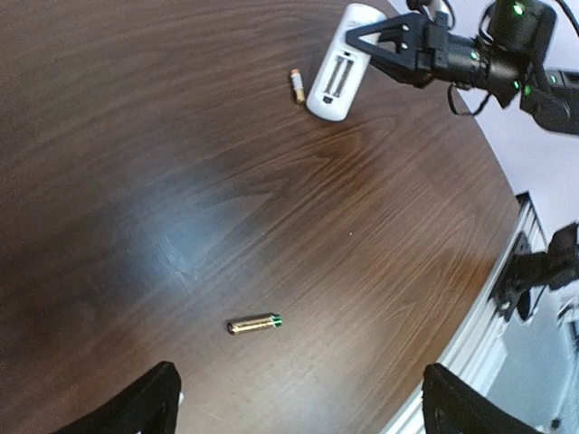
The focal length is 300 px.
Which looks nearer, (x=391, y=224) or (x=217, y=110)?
(x=217, y=110)

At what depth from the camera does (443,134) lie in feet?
1.425

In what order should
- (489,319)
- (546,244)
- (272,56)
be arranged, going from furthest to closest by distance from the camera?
1. (546,244)
2. (489,319)
3. (272,56)

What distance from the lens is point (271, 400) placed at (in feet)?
0.755

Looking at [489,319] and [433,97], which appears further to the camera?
[433,97]

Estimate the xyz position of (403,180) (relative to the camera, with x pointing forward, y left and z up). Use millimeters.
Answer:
(360, -131, 57)

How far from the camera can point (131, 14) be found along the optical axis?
251 mm

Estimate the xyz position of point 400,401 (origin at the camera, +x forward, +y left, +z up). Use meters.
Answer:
(0.286, -0.114, -0.194)

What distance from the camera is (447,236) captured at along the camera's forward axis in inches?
14.85

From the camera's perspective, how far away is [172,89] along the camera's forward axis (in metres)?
0.255

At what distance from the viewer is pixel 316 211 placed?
0.960 ft

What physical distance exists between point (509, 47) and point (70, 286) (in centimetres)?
44.4

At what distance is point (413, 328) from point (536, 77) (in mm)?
304

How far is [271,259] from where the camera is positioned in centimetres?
26.2

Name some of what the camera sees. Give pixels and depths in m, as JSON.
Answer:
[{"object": "dark wood table", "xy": [137, 136], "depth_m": 0.232}, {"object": "remote control", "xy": [336, 71], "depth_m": 0.294}]

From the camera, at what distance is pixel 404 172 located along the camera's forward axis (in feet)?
1.197

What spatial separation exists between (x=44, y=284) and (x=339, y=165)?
299 millimetres

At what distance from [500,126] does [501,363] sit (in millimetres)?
457
